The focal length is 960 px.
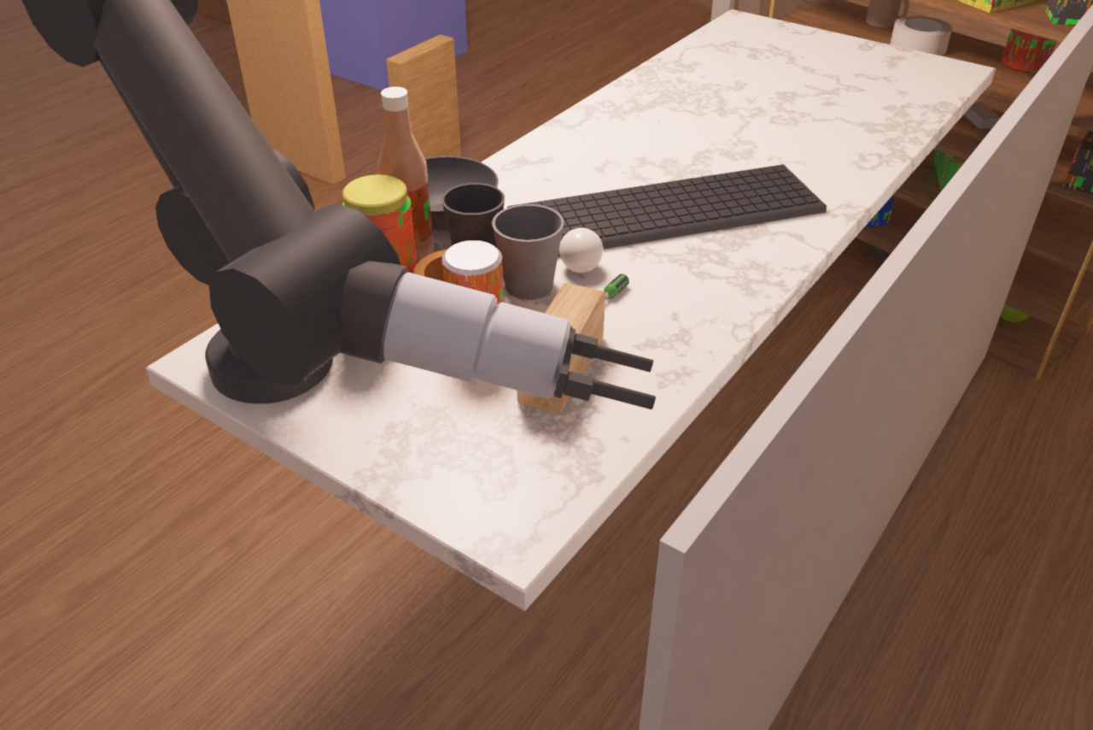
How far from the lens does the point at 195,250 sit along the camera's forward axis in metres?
0.95

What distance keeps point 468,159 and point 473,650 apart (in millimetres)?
760

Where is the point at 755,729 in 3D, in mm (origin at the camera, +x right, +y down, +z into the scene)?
(283, 494, 1301)

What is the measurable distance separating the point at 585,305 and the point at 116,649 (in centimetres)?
99.9

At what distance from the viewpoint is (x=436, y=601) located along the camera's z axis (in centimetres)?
159.4

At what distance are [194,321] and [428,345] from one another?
162.3 cm

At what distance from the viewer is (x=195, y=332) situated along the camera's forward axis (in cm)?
216.6

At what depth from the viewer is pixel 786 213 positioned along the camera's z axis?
1341 mm

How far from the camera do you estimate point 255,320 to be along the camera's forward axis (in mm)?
733

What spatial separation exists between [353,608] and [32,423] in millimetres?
847

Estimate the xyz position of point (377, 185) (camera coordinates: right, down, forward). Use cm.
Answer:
(-19.9, -21.1, 113.0)

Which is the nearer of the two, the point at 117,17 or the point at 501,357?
the point at 501,357

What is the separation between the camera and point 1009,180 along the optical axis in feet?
4.43

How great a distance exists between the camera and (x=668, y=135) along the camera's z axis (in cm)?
155.3

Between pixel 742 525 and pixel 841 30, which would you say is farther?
pixel 841 30

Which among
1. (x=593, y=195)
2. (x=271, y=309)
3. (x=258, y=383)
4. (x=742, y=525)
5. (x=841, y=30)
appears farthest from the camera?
(x=841, y=30)

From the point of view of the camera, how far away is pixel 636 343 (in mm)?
1131
